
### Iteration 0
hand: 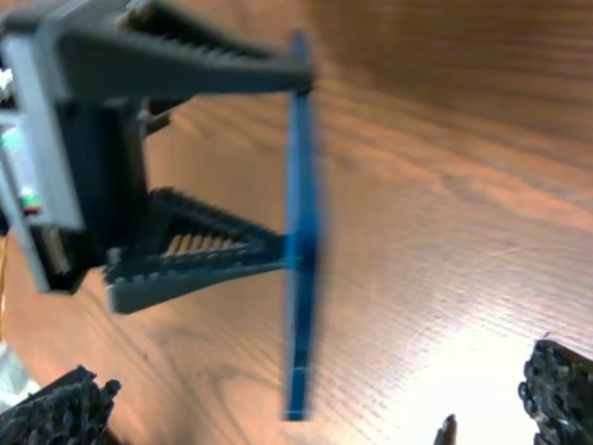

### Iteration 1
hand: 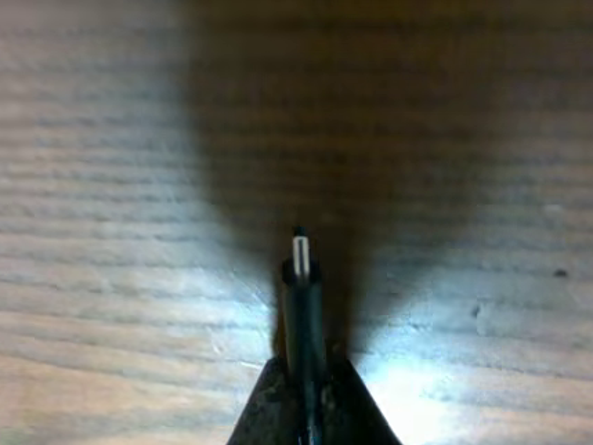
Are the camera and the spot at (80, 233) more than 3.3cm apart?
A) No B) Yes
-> B
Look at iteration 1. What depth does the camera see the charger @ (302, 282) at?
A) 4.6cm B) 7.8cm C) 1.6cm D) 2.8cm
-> B
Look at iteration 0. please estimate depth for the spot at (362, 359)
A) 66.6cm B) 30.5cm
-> B
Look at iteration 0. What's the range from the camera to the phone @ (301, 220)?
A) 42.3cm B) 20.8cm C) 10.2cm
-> C
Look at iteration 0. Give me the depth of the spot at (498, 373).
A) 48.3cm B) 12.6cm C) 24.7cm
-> C
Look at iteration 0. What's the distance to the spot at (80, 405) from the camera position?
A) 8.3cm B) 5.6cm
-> A
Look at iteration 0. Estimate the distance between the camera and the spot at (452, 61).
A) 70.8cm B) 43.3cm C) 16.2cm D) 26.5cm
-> D
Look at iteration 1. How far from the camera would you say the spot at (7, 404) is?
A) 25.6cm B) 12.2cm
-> B
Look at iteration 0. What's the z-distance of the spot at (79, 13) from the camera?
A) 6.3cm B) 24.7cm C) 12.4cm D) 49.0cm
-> C
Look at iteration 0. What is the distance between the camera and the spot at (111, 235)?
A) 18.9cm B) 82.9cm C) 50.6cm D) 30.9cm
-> A
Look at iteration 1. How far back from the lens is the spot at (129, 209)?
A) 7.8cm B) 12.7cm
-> A
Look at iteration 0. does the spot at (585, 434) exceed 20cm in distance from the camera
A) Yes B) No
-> B
